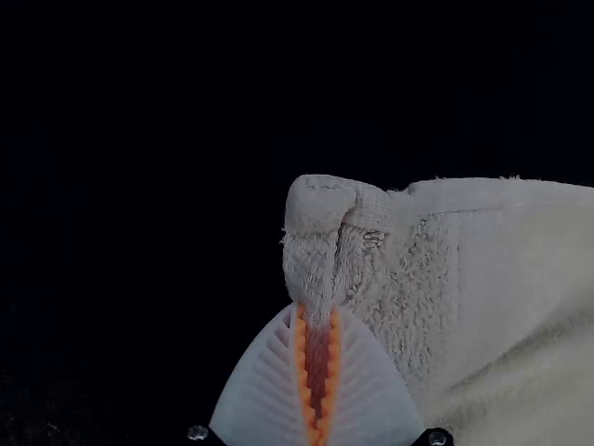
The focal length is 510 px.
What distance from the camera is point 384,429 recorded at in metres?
0.092

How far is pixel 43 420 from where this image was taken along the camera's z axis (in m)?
0.157

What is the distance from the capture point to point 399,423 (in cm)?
9.3

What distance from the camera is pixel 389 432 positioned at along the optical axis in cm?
9.1

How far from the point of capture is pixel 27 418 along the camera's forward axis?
6.10 inches

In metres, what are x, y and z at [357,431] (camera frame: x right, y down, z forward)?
(0.007, 0.038, 0.092)

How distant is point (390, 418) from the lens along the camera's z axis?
0.309 feet

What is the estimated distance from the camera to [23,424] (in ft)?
0.504

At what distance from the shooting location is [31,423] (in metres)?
0.155

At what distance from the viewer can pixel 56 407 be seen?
0.160 meters
